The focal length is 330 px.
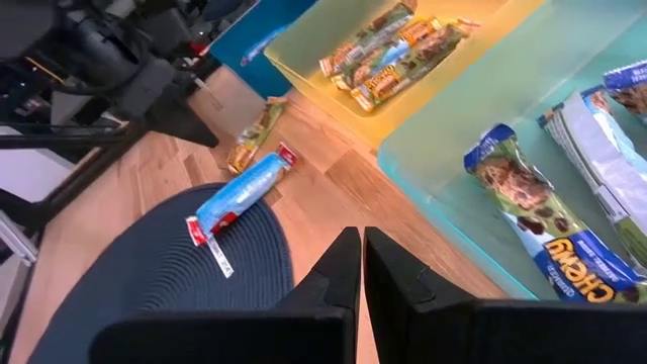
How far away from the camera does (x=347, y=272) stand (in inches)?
2.78

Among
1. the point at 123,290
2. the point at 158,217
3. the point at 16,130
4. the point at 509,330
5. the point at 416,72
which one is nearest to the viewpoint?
the point at 509,330

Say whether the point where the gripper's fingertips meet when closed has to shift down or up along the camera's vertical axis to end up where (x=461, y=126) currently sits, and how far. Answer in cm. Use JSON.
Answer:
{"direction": "up", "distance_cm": 5.7}

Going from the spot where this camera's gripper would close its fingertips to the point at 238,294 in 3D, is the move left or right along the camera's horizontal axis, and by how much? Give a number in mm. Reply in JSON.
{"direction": "left", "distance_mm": 90}

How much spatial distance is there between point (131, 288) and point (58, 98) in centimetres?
107.1

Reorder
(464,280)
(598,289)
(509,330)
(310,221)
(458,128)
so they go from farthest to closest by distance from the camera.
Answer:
(310,221)
(458,128)
(464,280)
(598,289)
(509,330)

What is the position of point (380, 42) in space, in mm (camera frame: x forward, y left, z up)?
(372, -59, 158)

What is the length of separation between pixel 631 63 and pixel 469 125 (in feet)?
0.392

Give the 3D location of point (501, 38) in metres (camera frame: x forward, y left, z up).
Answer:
(0.235, -0.126, 0.103)

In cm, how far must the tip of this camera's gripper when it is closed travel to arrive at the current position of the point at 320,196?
19.8

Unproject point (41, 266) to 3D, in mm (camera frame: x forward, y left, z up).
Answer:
(539, 478, -142)

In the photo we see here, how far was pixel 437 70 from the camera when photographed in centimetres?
23.0

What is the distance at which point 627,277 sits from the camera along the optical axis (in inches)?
5.77

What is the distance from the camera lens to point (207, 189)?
411 millimetres

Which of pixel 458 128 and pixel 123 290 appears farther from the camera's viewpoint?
pixel 123 290

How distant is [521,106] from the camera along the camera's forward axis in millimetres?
243

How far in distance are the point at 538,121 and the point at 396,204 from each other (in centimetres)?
11.8

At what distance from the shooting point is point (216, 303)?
29.2 centimetres

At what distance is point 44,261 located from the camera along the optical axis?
546mm

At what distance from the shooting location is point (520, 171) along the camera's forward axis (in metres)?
0.198

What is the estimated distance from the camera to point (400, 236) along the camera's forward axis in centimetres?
24.0

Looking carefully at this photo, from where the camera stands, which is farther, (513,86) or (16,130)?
(16,130)

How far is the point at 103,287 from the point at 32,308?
0.170 m

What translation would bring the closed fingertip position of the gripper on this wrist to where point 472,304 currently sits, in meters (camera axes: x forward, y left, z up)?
(-0.070, -0.007, 0.004)

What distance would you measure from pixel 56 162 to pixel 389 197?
368.3 cm

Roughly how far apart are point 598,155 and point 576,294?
0.253 feet

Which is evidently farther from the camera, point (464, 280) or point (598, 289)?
point (464, 280)
